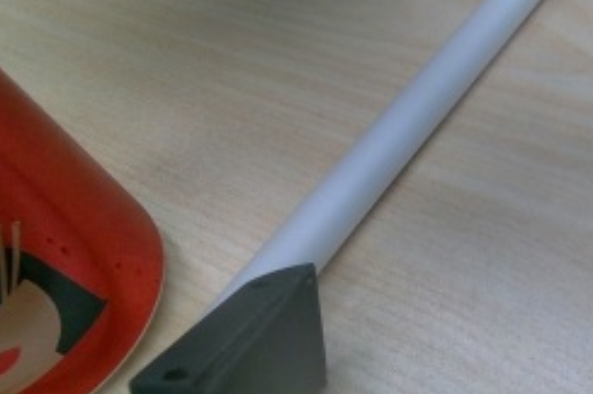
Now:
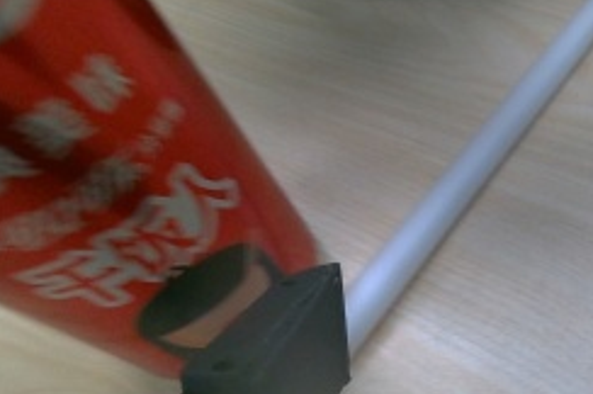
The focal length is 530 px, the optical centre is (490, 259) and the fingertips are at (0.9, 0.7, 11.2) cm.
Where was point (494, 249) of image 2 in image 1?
[412, 251]
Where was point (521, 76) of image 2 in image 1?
[451, 35]
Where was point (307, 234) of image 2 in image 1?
[152, 234]
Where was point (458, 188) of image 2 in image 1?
[367, 172]
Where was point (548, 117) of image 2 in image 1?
[486, 84]
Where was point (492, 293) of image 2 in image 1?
[406, 309]
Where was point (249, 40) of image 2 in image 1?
out of view
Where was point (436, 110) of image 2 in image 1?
[342, 75]
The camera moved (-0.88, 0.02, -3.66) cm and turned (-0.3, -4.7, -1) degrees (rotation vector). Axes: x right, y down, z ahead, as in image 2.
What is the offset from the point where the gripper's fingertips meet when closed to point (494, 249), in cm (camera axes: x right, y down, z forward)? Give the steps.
Same point in image 1: (412, 251)
Lens distortion: small
With the camera's turn undone = (412, 251) rotated by (0.3, 4.7, 1) degrees = (456, 247)
Shift in x = 456 − 494 = -38 px
Pixels from centre = 456 − 490 = -34 px
Depth = (focal length × move right − pixels from centre × move ahead) ÷ shift = (530 × (-0.88) − (-34) × (-3.66)) ÷ (-38) = (-466.4 − 124.44) ÷ (-38) = -590.84 ÷ (-38) = 15.5 cm
Right of the camera = (x − centre x) × depth ÷ focal length = (494 − 490) × 15.5 ÷ 530 = 0.1 cm
Down from the camera = (y − centre y) × depth ÷ focal length = (249 − 259) × 15.5 ÷ 530 = -0.3 cm
Offset = (right, down, depth) − fingertips = (0.1, -0.3, 15.5) − (0.9, 0.7, 11.2) = (-0.8, -1.0, 4.3) cm
Between the fingers? no
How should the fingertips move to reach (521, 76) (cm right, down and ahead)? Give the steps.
Same point in image 1: (451, 35)
Lens distortion: small
With the camera's turn undone = (451, 35) rotated by (0.3, 4.7, 1) degrees = (498, 32)
Shift in y = 32 − 76 = -44 px
Pixels from centre = 32 − 259 = -227 px
Depth = (focal length × move down − pixels from centre × move ahead) ÷ shift = (530 × 0.02 − (-227) × (-3.66)) ÷ (-44) = (10.6 − 830.82) ÷ (-44) = -820.22 ÷ (-44) = 18.6 cm
Right of the camera = (x − centre x) × depth ÷ focal length = (521 − 490) × 18.6 ÷ 530 = 1.1 cm
Down from the camera = (y − centre y) × depth ÷ focal length = (76 − 259) × 18.6 ÷ 530 = -6.4 cm
Offset = (right, down, depth) − fingertips = (1.1, -6.4, 18.6) − (0.9, 0.7, 11.2) = (0.2, -7.1, 7.4) cm
Between the fingers? no
